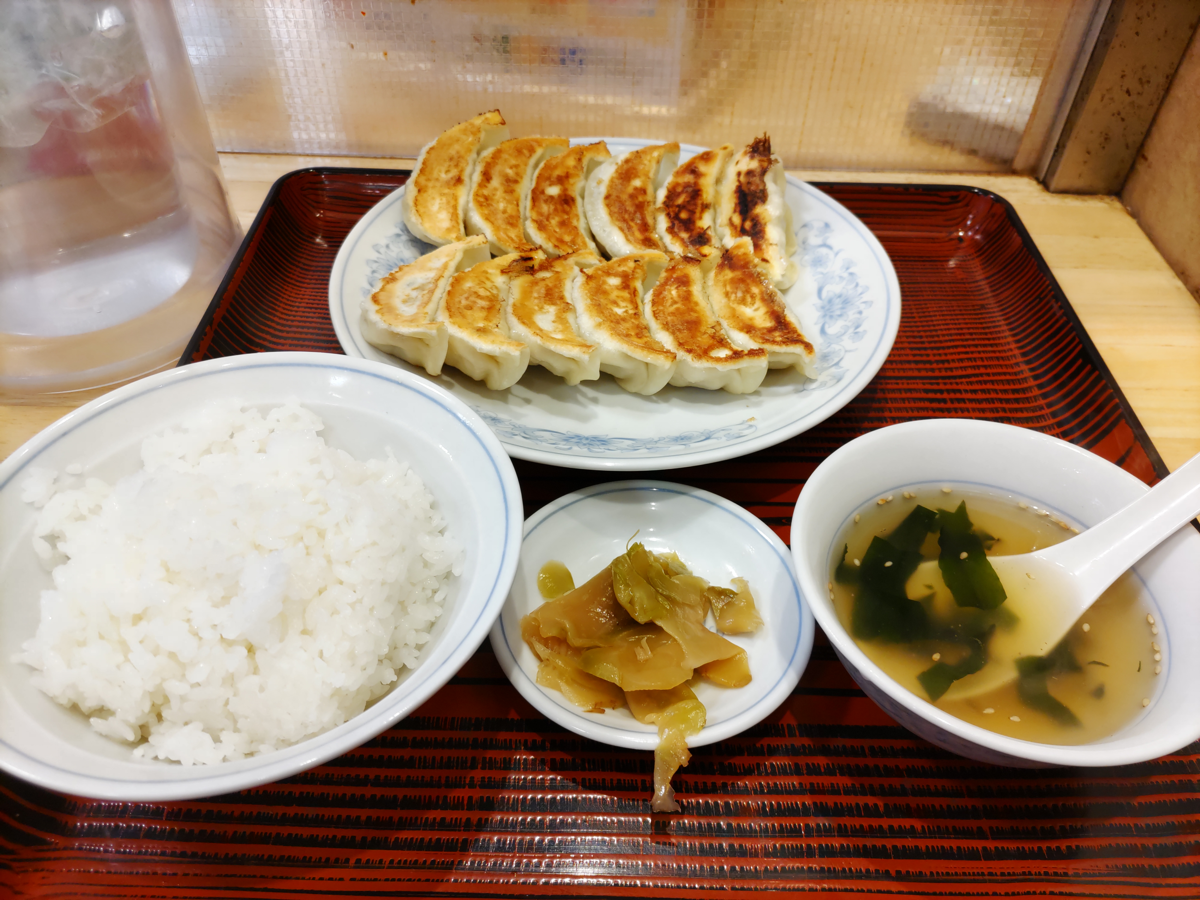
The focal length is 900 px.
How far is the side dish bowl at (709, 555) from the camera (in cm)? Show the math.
Opposite edges: (490, 631), (813, 629)
Physical span ≈ 10.2 cm
Apparent span = √((813 − 490)² + (631 − 629)²) = 323 px
Depth = focal length × physical span ÷ apparent span = 900 × 10.2 ÷ 323 = 28.4 cm
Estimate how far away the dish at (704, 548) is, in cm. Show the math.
Opposite edges: (490, 629), (814, 629)
Physical span ≈ 10.2 cm
Apparent span = 814 − 490 = 324 px
Depth = focal length × physical span ÷ apparent span = 900 × 10.2 ÷ 324 = 28.3 cm
